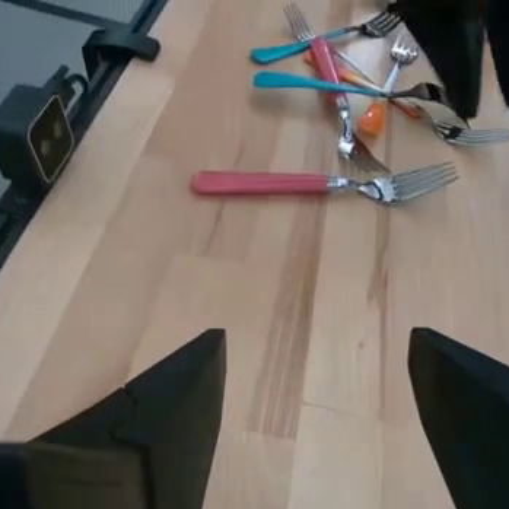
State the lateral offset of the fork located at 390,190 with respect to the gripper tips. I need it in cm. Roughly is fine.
right by 8 centimeters
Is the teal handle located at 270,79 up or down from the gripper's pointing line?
up
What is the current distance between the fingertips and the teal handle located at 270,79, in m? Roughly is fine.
about 0.33 meters
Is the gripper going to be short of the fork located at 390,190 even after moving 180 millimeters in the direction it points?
yes
